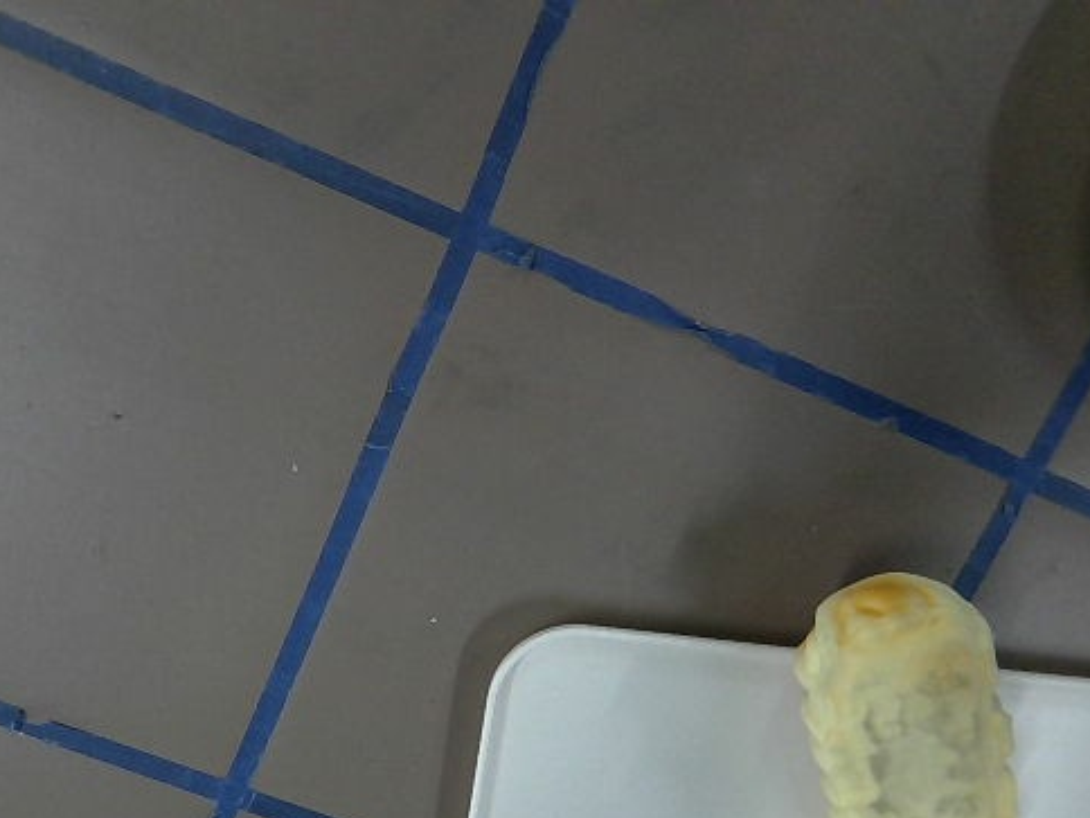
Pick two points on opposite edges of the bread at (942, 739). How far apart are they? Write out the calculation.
Actual size ≈ 6.7 cm
Edges: (821, 768), (1010, 724)
Apparent size = √((1010 − 821)² + (768 − 724)²) = 194 px
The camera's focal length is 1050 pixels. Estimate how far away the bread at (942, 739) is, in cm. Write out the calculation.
Depth = focal length × actual size / apparent size = 1050 × 6.7 / 194 = 36.3 cm
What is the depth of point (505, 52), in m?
0.358
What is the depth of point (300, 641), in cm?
40.7
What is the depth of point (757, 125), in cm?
36.7
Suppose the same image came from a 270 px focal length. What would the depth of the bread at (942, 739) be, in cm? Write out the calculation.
Depth = focal length × actual size / apparent size = 270 × 6.7 / 194 = 9.3 cm
